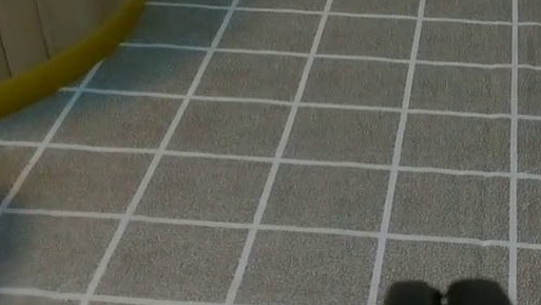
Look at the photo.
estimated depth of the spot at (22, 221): 379 mm
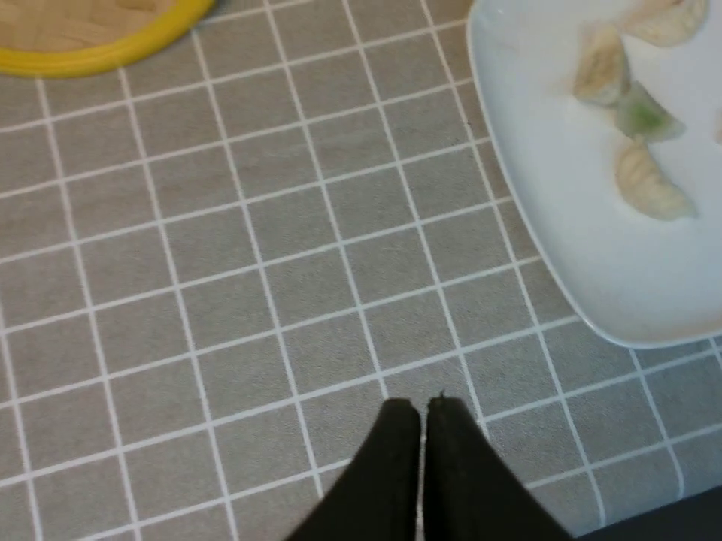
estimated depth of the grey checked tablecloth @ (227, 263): 396 mm
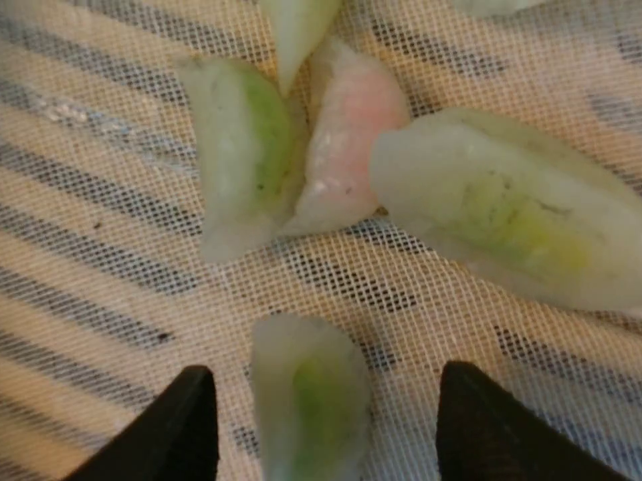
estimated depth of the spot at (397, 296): 134 mm
